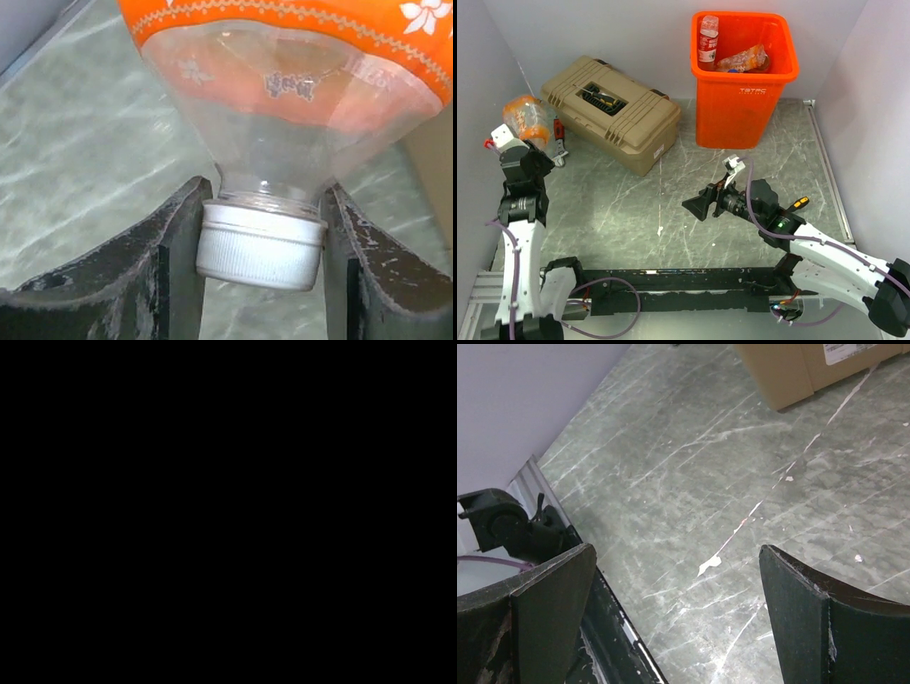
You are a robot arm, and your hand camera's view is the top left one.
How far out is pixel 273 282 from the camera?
0.115 meters

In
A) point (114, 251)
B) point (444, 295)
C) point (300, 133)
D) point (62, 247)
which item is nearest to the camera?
point (444, 295)

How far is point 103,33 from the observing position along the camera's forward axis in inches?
16.49

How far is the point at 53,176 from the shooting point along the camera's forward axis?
0.383 metres

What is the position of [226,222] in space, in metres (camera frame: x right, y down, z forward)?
(0.000, 0.012, 0.118)

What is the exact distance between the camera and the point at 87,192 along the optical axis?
383 millimetres

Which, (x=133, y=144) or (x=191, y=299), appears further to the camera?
(x=133, y=144)

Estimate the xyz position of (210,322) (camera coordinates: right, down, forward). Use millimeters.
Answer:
(-10, 108, 374)

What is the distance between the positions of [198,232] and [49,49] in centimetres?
33.3

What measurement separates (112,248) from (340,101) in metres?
0.057

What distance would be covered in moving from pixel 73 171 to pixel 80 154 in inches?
0.52

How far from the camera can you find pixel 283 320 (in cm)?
38.3

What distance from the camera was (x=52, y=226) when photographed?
374 millimetres

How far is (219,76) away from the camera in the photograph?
117 mm

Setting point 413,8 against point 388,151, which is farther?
point 388,151

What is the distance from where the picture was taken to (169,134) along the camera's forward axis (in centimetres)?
40.6

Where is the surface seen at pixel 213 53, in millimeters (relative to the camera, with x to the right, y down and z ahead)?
(-3, -27, 116)

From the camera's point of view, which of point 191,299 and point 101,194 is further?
point 101,194

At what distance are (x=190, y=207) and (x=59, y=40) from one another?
13.23 inches

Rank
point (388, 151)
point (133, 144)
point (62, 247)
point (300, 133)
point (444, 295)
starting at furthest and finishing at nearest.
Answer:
1. point (388, 151)
2. point (133, 144)
3. point (62, 247)
4. point (300, 133)
5. point (444, 295)

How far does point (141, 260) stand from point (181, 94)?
0.161ft

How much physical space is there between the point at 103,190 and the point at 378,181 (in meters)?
0.222

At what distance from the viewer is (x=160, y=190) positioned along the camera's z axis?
39.3cm
